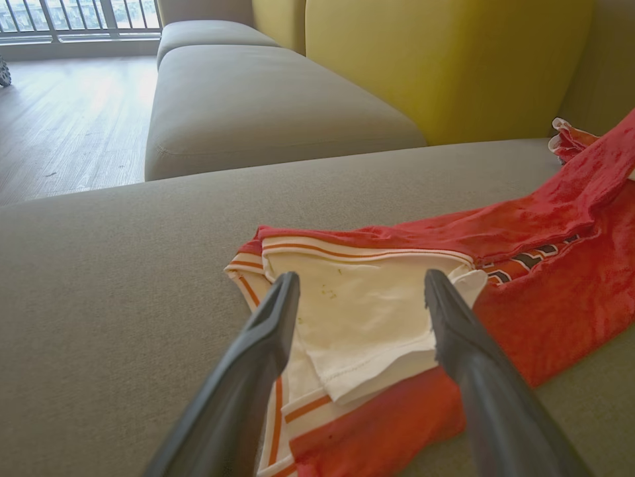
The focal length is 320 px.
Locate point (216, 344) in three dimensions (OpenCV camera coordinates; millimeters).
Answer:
(-63, 67, 209)

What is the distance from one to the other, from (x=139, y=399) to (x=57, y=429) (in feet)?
0.129

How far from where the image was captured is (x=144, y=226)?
12.37 inches

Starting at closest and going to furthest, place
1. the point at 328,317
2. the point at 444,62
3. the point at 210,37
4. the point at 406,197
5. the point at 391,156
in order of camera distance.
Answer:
the point at 328,317
the point at 406,197
the point at 391,156
the point at 444,62
the point at 210,37

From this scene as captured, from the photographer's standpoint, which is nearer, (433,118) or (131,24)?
(433,118)

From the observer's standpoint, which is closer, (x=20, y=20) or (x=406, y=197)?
(x=406, y=197)

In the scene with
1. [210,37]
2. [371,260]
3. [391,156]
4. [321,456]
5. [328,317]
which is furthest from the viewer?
[210,37]

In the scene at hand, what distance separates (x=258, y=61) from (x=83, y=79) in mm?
1922

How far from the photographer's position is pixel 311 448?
151mm

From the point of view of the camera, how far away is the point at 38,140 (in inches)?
59.52

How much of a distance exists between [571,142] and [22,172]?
1.668m

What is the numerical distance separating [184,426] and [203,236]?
0.252m

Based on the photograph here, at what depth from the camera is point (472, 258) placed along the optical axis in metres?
0.237

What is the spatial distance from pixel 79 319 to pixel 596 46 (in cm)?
95.8

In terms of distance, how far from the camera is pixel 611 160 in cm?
25.4

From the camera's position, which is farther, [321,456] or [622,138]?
[622,138]

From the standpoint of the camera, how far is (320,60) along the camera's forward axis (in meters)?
1.340

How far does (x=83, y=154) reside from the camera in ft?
4.609

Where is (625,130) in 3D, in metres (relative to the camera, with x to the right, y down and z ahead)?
(0.268, -0.096, 0.246)

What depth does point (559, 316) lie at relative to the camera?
210 mm

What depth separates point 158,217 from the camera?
0.328 m

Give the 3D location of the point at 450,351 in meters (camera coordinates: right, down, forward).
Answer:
(0.033, 0.028, 0.076)

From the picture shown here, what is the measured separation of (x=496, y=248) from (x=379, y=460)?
0.191 m
